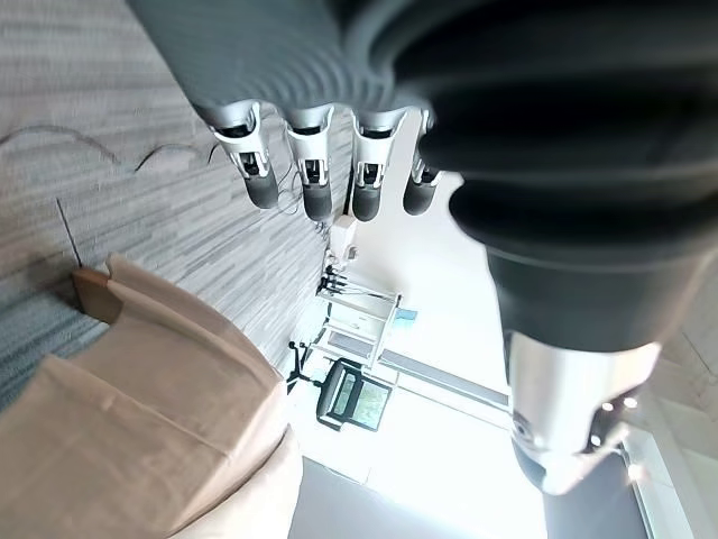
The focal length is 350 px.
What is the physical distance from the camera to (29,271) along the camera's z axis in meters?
0.689

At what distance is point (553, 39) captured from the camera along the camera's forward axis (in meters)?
0.051

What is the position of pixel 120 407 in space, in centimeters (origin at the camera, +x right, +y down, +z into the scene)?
(-37.1, 17.7, 53.1)

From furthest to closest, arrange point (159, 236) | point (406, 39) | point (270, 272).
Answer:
1. point (270, 272)
2. point (159, 236)
3. point (406, 39)

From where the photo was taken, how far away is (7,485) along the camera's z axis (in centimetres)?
42.0

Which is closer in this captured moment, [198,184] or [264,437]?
[264,437]

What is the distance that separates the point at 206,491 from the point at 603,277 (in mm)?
575

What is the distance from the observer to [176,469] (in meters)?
0.490

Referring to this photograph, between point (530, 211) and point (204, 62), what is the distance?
0.253 ft

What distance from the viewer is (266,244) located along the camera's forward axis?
1.615 meters

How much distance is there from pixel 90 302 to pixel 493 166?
97.3 centimetres

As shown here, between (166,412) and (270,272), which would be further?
(270,272)

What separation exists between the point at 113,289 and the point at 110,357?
0.162 metres

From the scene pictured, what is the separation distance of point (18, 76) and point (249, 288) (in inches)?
42.50

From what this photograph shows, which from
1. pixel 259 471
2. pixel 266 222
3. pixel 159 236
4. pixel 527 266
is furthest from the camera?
pixel 266 222

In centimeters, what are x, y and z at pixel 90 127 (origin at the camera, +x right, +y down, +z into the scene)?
(-56.1, -32.9, 71.3)

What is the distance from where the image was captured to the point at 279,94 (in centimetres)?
8.2

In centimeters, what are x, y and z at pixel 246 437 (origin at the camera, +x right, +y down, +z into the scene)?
(-19.5, 24.0, 57.1)

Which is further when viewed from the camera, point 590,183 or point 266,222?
point 266,222

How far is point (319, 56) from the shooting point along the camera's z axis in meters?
0.069

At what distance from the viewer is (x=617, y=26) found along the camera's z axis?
47 millimetres

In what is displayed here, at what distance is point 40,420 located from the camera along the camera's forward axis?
19.25 inches
